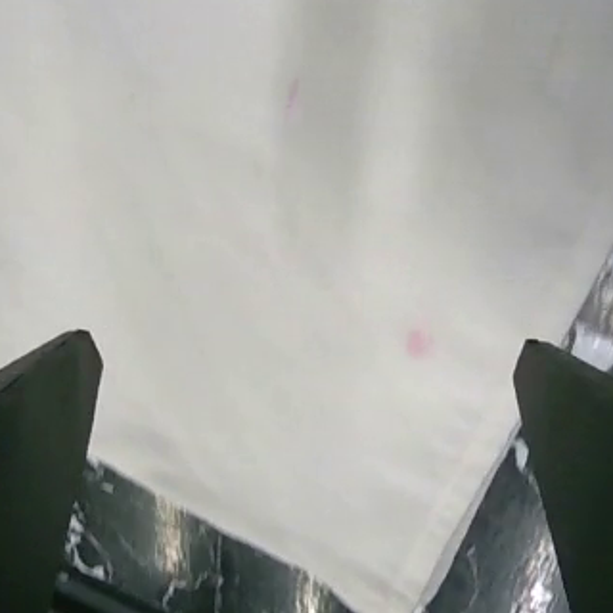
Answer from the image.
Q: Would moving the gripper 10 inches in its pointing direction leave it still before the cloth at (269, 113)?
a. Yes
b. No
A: b. No
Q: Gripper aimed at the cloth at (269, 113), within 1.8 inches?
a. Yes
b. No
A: a. Yes
